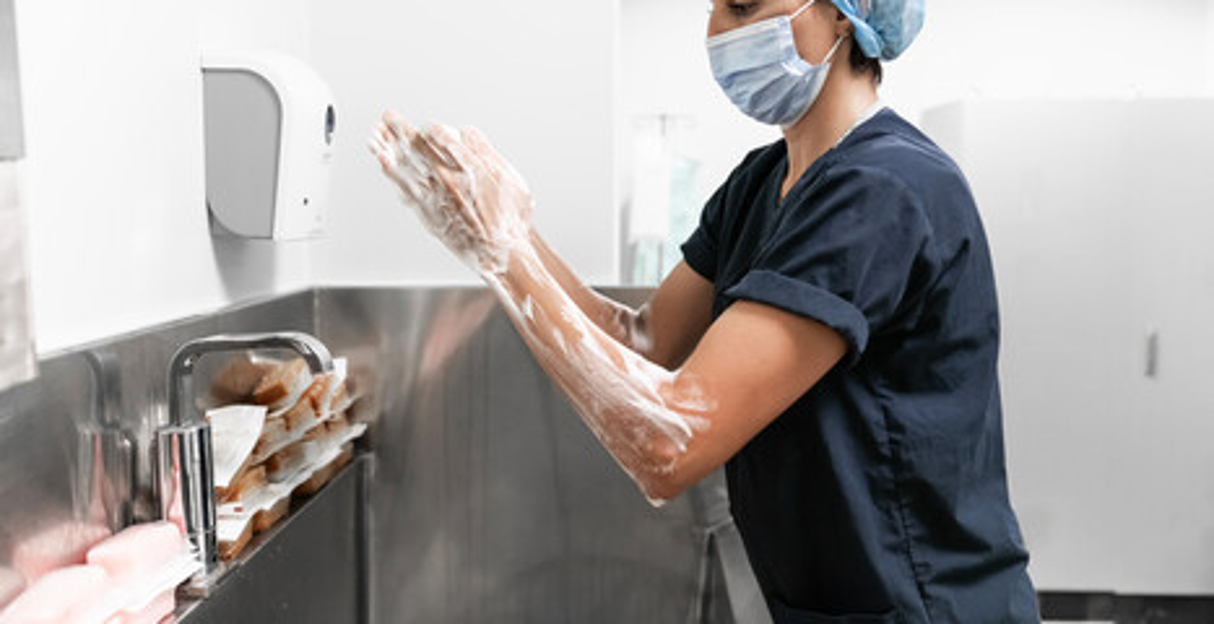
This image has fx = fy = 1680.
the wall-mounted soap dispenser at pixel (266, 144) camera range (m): 2.1
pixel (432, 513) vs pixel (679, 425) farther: pixel (432, 513)
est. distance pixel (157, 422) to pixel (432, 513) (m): 0.7
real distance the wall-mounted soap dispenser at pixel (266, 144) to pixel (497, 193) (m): 0.4
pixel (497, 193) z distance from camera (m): 1.8
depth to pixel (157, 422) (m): 1.9
